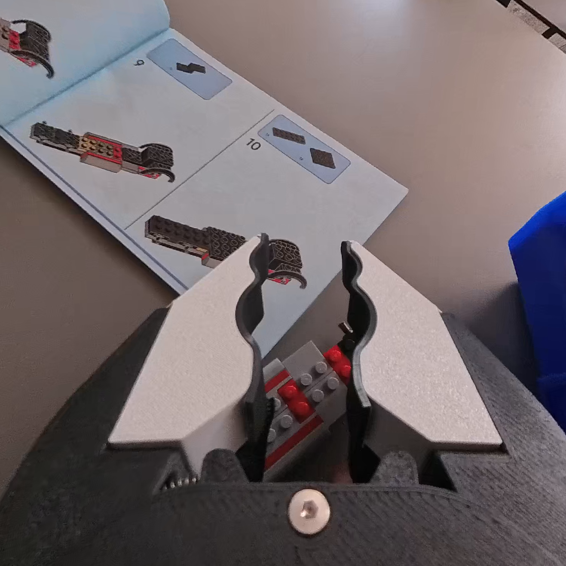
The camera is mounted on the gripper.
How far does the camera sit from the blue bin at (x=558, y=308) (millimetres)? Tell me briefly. Looking through the camera, the blue bin at (x=558, y=308) is about 120 mm away.
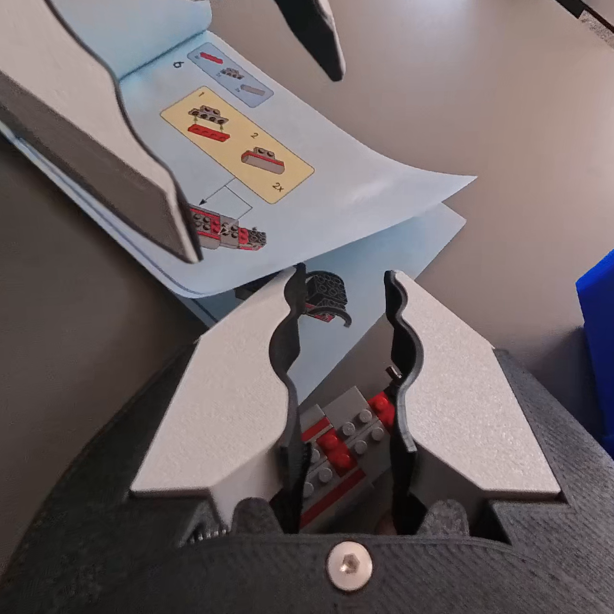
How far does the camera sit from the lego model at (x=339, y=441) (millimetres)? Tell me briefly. Looking through the camera, the lego model at (x=339, y=441) is about 141 mm away.
